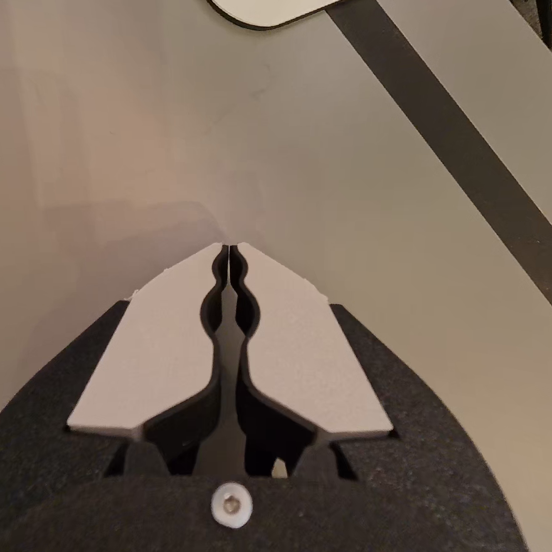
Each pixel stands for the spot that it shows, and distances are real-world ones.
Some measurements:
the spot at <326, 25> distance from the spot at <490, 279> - 18.6 centimeters
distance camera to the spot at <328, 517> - 5.0 centimeters
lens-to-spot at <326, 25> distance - 21.9 centimeters
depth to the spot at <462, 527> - 5.6 centimeters
